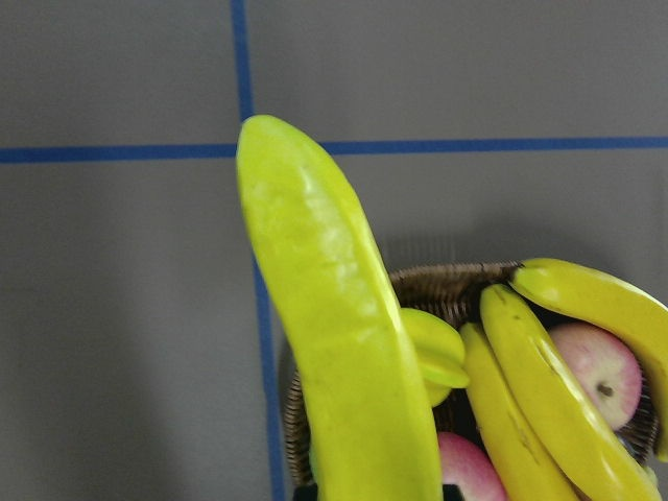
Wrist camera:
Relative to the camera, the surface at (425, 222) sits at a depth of 40 cm.
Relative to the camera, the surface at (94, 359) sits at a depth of 36 cm.
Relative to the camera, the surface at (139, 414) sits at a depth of 36 cm.
